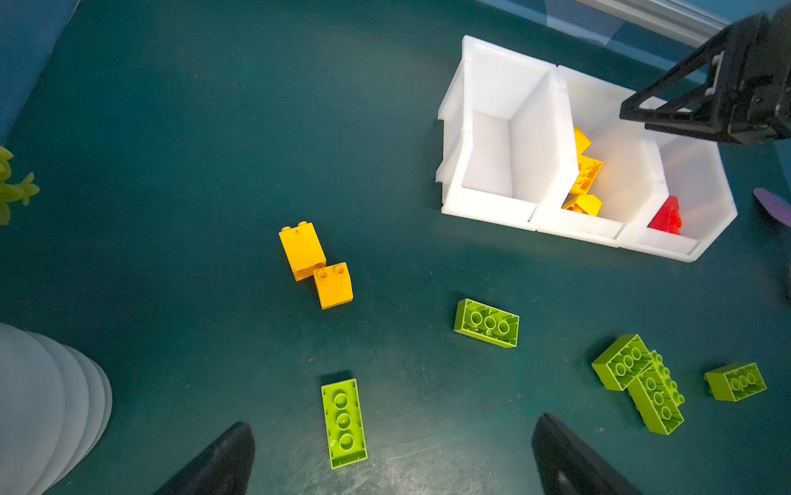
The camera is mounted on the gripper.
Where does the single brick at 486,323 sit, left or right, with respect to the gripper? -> Confirmed: right.
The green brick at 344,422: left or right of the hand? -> Left, that's it.
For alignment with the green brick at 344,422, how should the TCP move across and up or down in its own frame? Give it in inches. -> It's 1.5 in left and 5.3 in down.
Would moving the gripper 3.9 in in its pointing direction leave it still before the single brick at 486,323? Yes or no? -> yes
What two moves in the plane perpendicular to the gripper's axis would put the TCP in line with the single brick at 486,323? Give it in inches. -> Move 4.3 in right and 3.7 in down.
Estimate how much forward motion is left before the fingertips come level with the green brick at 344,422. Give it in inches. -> Approximately 4.1 in.
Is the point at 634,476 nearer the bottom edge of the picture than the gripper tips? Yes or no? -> Yes.
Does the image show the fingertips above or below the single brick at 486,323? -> In the image, the fingertips are below the single brick at 486,323.
